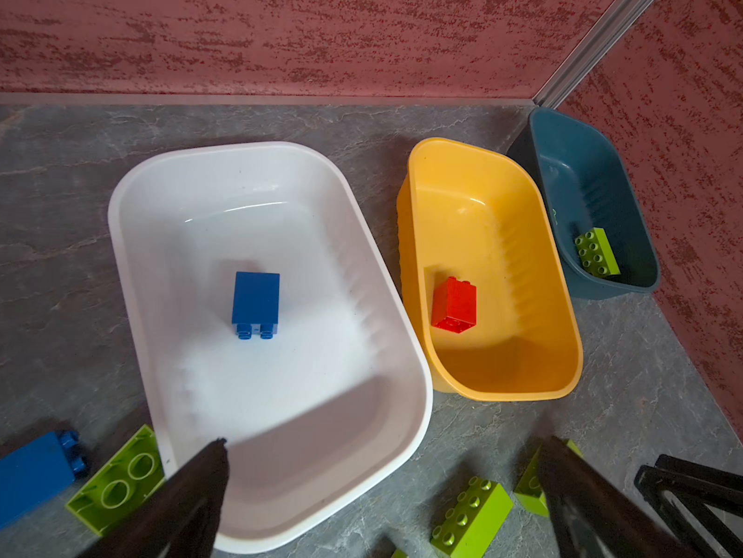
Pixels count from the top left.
- Would cropping away the right half of this picture keep the solid blue brick at 20,481 in view?
- yes
- Told to pick the object farther right in the photo, which should the robot choose: the solid blue brick at 20,481 or the green brick at 475,520?
- the green brick
